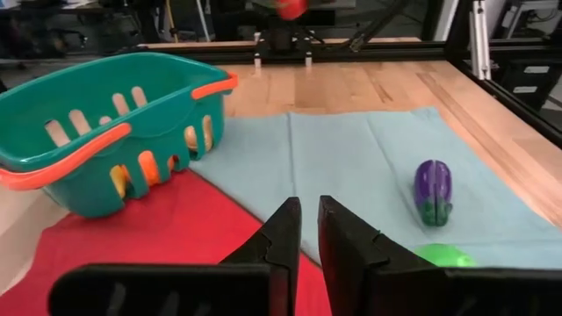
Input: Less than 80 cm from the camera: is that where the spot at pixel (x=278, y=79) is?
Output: Yes.
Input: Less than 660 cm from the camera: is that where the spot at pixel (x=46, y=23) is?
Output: Yes.
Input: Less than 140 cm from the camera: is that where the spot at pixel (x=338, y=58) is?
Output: Yes.
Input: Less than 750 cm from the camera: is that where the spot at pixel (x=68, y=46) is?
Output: Yes.
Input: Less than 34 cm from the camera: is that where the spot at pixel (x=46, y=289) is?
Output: Yes.
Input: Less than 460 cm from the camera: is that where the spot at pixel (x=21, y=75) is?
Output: Yes.
